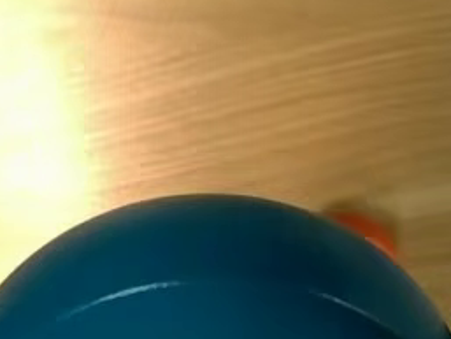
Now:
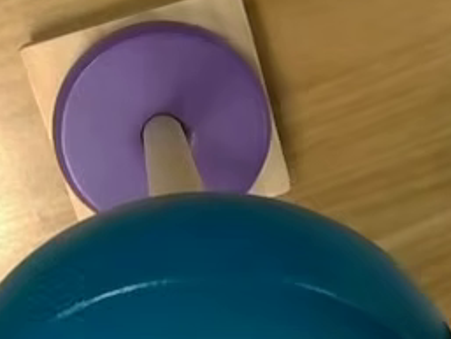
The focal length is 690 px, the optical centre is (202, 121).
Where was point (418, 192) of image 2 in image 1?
out of view
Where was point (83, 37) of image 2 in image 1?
out of view
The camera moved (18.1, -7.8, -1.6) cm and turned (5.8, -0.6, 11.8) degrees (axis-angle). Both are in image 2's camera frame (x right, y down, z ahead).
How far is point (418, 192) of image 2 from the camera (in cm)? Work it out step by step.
Same point in image 1: out of view, so can't triangulate
Estimated depth ≈ 30.0 cm
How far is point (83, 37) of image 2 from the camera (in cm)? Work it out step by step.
Same point in image 1: out of view, so can't triangulate
Estimated depth ≈ 24.8 cm
